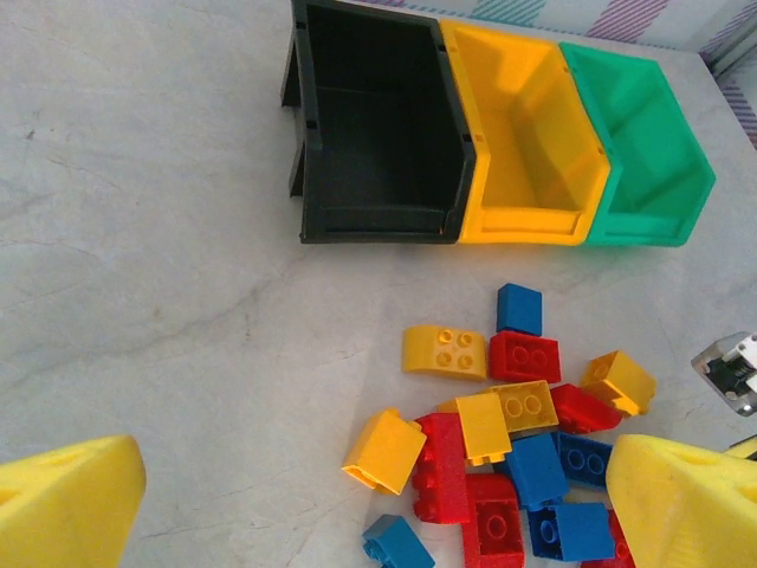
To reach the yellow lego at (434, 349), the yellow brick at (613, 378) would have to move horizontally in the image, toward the left.
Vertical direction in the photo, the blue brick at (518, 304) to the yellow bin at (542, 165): up.
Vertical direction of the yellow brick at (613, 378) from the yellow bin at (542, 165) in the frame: down
